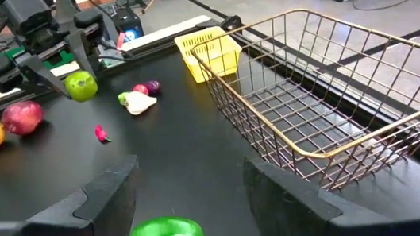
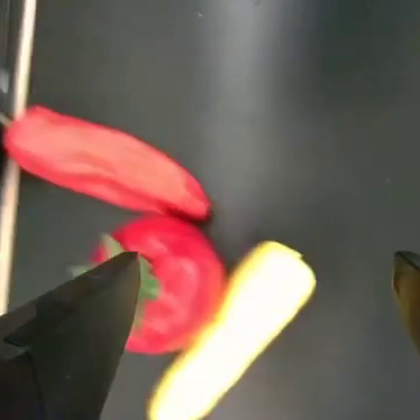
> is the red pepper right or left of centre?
left
